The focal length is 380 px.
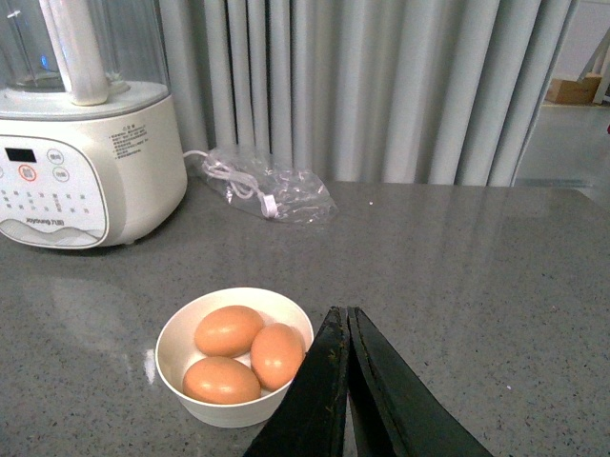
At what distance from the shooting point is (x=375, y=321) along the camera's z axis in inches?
14.85

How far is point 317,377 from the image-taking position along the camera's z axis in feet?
0.237

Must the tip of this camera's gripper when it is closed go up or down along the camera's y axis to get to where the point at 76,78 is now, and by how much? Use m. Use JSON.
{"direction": "up", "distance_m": 0.179}

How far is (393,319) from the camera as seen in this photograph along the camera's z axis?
38.0 centimetres

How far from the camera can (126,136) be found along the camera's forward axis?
41.2 centimetres

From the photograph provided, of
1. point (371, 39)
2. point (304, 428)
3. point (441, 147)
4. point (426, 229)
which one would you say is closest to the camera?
point (304, 428)

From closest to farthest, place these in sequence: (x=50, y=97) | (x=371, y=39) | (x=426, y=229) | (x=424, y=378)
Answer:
1. (x=424, y=378)
2. (x=50, y=97)
3. (x=426, y=229)
4. (x=371, y=39)

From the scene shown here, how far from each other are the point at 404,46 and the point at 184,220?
0.428 metres

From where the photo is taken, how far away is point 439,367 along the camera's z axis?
329 millimetres

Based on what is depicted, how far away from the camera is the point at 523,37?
54.4 centimetres

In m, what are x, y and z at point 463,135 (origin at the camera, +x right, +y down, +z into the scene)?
(0.269, -0.166, 0.643)

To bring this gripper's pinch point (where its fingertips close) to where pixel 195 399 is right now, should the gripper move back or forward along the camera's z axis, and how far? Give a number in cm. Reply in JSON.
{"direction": "forward", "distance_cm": 16.1}

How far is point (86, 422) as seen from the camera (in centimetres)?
28.0

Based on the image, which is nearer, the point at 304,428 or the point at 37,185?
the point at 304,428

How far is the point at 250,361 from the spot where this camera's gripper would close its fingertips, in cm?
24.0

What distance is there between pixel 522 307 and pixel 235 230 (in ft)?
1.185

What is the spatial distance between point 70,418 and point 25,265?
24.9cm

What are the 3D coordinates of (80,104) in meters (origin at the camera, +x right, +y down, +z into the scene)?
(-0.238, -0.137, 0.397)

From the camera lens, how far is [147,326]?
0.366 m

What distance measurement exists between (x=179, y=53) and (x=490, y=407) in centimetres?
60.0

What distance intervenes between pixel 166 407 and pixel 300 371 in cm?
26.6

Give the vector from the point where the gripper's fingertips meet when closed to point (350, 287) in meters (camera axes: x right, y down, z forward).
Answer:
(0.042, 0.038, 0.324)

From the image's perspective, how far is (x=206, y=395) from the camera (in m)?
0.260

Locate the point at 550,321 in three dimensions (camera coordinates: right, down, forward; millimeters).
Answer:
(248, 89, 380)

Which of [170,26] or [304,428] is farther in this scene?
[170,26]

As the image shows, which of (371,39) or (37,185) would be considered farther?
(371,39)

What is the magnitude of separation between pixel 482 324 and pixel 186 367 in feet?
0.927
